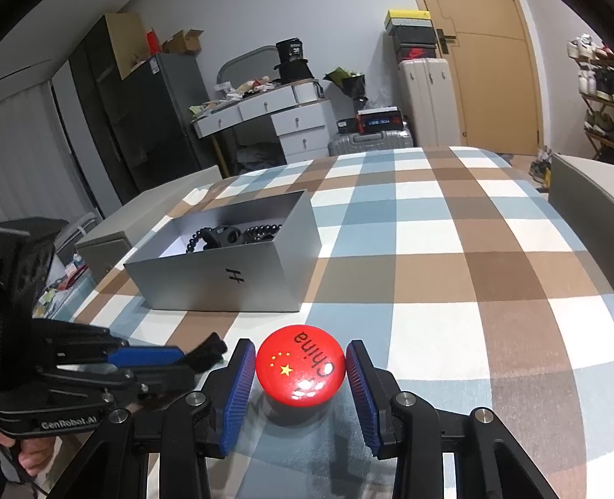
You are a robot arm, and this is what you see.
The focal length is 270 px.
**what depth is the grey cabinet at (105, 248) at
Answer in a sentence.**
The photo places the grey cabinet at (105, 248) at a depth of 21.0 inches.

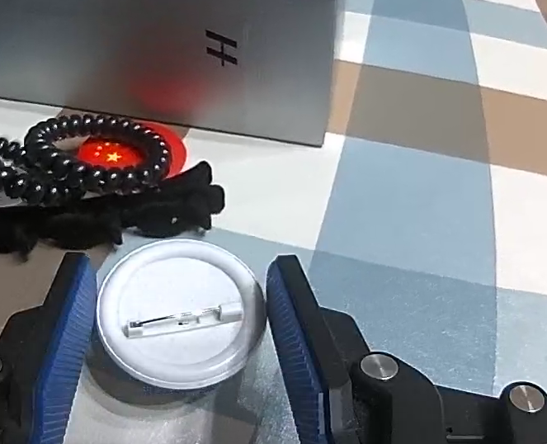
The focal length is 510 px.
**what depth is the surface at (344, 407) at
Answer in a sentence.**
The photo places the surface at (344, 407) at a depth of 3.1 inches.

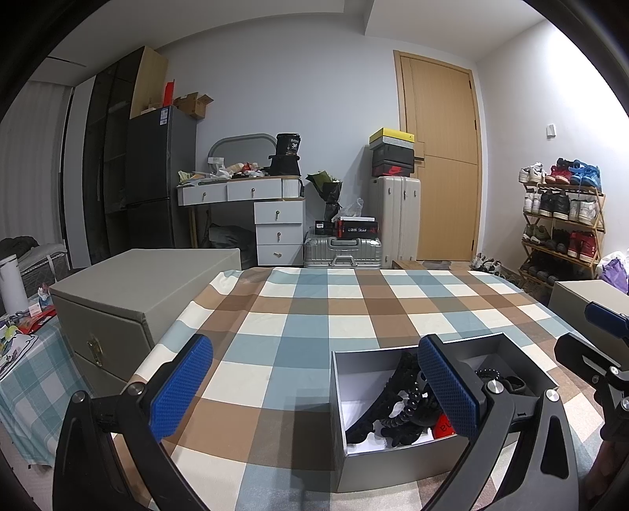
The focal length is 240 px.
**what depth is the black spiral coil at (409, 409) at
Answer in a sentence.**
The photo places the black spiral coil at (409, 409) at a depth of 5.9 inches.

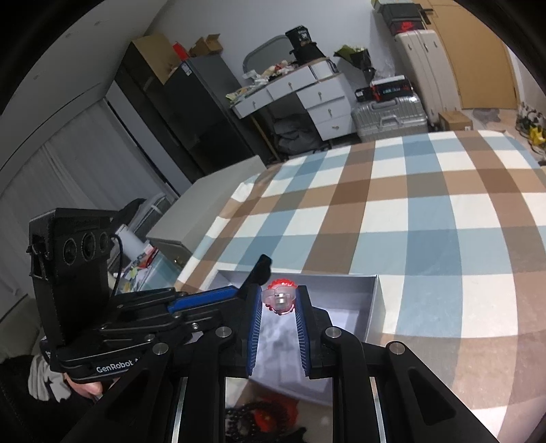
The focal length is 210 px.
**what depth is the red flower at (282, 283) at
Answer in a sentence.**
The photo places the red flower at (282, 283) at a depth of 5.1 inches.

